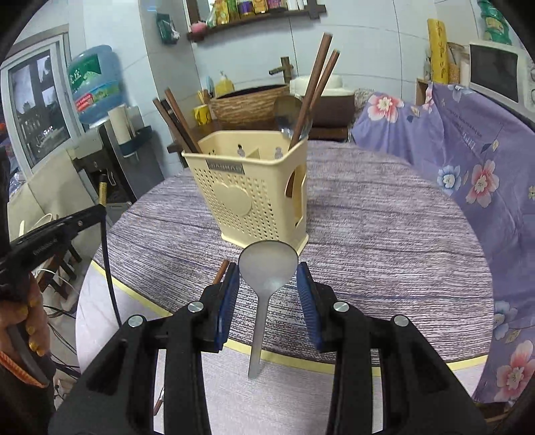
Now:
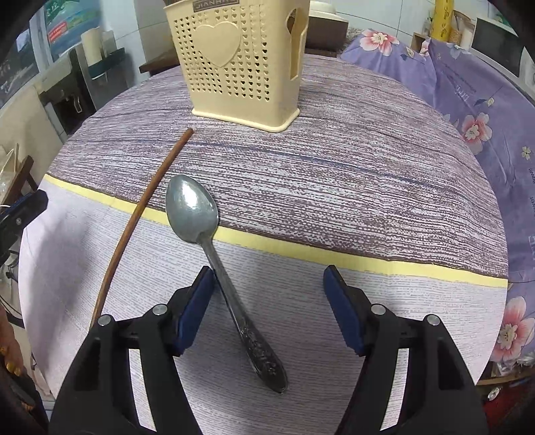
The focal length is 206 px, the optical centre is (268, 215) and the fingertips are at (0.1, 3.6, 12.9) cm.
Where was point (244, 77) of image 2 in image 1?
[259, 227]
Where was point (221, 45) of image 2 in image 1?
[237, 202]
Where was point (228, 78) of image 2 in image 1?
[247, 224]
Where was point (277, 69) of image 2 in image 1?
[283, 223]
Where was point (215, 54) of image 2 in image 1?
[233, 206]
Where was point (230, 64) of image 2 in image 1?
[247, 216]
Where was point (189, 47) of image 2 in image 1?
[211, 193]
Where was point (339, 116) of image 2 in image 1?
[342, 237]
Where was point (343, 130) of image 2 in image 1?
[343, 255]
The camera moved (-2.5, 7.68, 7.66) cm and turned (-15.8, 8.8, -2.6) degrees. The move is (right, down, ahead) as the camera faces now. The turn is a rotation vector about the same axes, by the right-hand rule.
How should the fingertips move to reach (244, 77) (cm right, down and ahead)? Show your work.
In image 1: (259, 227)
Lens distortion: too large to triangulate
Estimated depth ≈ 16.4 cm
Right of the camera ≈ -2.3 cm
Down from the camera ≈ -13.2 cm
Offset = (right, down, depth) - fingertips = (-2.3, -13.2, 16.4) - (0.1, 3.6, 12.9) = (-2.4, -16.8, 3.5) cm
Between the fingers? no
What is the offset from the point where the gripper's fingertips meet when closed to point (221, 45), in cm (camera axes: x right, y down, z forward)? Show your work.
In image 1: (237, 202)
Lens distortion: too large to triangulate
Estimated depth ≈ 13.8 cm
Right of the camera ≈ -4.4 cm
Down from the camera ≈ -15.7 cm
Offset = (right, down, depth) - fingertips = (-4.4, -15.7, 13.8) - (0.1, 3.6, 12.9) = (-4.5, -19.3, 0.9) cm
Between the fingers? no
